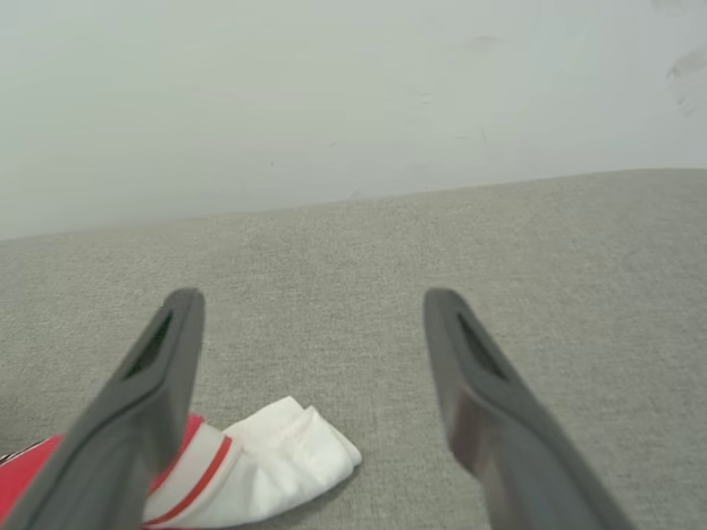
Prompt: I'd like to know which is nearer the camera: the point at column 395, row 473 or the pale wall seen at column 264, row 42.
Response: The point at column 395, row 473.

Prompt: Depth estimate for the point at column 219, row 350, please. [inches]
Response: 12 in.

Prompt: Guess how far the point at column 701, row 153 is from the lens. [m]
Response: 0.64 m.

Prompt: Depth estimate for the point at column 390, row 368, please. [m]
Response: 0.29 m.

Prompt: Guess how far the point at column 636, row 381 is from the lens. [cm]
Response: 28 cm.

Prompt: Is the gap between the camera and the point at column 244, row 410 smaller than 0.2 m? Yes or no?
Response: No.

